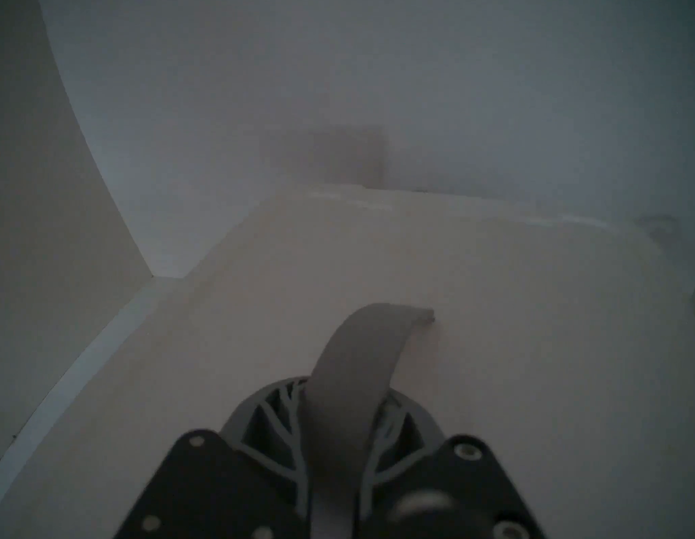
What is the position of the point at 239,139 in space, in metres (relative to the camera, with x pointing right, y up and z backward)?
(-0.141, 0.172, -0.424)

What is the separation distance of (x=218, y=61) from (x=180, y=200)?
225 mm

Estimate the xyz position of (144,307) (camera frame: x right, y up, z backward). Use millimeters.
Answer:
(-368, -68, -561)

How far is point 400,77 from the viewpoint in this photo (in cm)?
34.7

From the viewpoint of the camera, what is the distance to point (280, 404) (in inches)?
4.00

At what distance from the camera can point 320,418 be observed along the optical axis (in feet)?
0.33

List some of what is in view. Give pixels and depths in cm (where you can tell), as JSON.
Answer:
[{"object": "lid", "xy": [489, 308]}, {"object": "grey strap handle", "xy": [366, 341], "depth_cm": 11.4}]

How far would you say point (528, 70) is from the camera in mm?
315

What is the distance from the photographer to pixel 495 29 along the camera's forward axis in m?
0.30

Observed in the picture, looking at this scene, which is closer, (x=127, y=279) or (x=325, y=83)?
(x=325, y=83)

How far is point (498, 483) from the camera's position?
0.07m

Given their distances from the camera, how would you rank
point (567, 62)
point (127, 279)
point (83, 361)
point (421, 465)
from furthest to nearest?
point (127, 279) > point (83, 361) > point (567, 62) > point (421, 465)

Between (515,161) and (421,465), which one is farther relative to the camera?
(515,161)

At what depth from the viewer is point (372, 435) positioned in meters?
0.09

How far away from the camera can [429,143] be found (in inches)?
15.13

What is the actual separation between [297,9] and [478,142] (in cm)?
24.4

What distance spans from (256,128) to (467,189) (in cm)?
27.5

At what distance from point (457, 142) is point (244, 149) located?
27.0 centimetres
